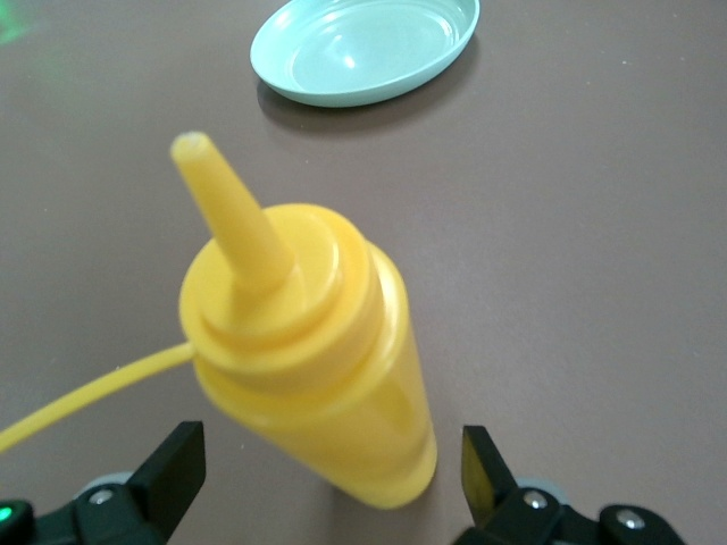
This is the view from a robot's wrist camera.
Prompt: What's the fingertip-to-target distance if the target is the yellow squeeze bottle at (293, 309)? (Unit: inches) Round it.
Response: 4in from the fingertips.

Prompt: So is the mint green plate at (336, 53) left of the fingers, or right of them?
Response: Left, I think.

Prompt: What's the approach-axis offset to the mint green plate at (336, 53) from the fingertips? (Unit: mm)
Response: Looks like 261mm.

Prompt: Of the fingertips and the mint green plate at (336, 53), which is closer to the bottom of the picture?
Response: The fingertips are nearer the bottom of the picture than the mint green plate at (336, 53).

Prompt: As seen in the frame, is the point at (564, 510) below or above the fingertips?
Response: In the frame, the point at (564, 510) is below the fingertips.

